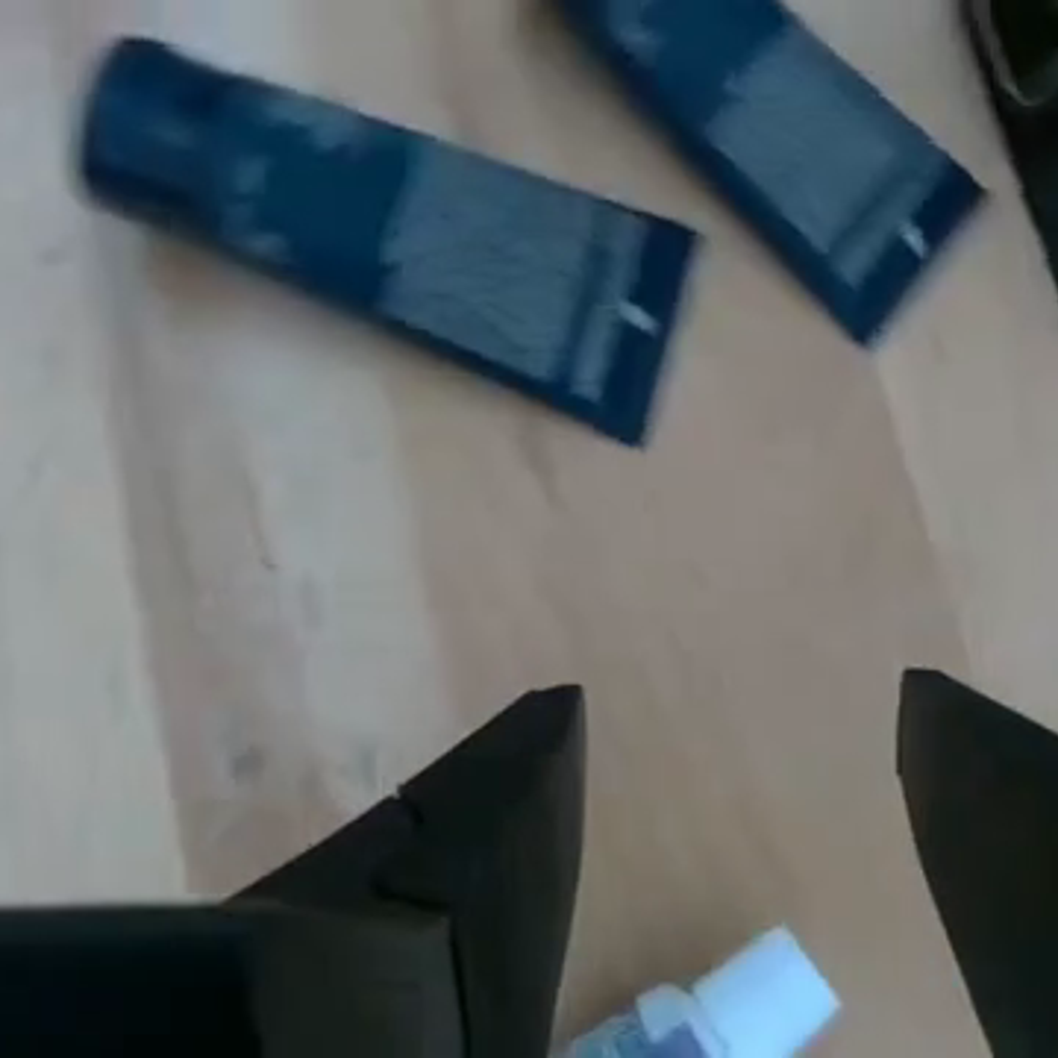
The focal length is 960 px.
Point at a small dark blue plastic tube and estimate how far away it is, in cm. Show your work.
Location: (427, 236)
Edge pixels: (83, 133), (667, 339)
Size in the image = sqrt((667 - 83)**2 + (339 - 133)**2) = 619 px
Physical size ~ 10.0 cm
Distance from the camera = focal length * physical size / size in the image = 960 * 10.0 / 619 = 15.5 cm
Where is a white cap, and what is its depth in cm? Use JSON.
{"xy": [768, 997], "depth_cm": 13.9}
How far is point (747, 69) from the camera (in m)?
0.173
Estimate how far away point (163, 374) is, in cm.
16.4
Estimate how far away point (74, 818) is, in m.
0.147
